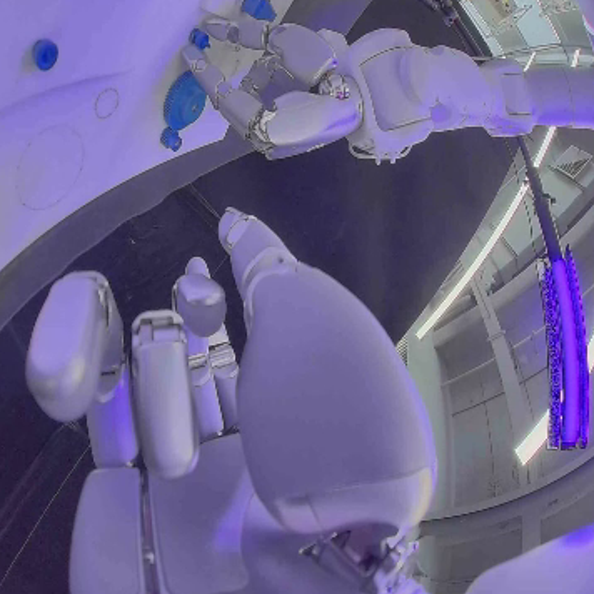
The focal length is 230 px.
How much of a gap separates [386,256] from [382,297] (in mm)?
173

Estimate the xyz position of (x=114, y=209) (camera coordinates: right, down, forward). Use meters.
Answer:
(-0.226, -0.091, 0.213)

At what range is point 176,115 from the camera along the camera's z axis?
18.9 cm

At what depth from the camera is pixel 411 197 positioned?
2.552 feet

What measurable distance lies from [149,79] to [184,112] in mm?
57

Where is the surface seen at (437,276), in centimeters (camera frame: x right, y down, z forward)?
(63.9, -7.4, 91.6)

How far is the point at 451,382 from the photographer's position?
2.459 m

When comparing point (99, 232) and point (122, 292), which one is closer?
point (99, 232)

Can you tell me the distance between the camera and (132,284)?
629mm

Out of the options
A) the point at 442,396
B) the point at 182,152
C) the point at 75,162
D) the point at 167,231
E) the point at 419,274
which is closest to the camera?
the point at 75,162

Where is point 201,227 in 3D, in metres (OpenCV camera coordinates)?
(-0.380, -0.225, 0.826)

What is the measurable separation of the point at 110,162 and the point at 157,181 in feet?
0.381

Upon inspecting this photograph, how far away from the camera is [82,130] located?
0.346ft

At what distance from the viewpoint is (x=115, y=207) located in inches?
8.47

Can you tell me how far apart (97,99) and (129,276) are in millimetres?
673

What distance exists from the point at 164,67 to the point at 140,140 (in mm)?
70

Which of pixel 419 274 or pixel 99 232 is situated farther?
pixel 419 274

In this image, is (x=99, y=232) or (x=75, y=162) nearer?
(x=75, y=162)

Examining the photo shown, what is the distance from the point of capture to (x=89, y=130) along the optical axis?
0.367ft

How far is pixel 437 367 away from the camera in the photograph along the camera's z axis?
100.34 inches

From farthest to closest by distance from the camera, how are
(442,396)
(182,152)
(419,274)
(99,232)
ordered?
(442,396)
(419,274)
(182,152)
(99,232)

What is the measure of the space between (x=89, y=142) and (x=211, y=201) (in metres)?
0.803

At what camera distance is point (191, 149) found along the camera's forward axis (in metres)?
0.291
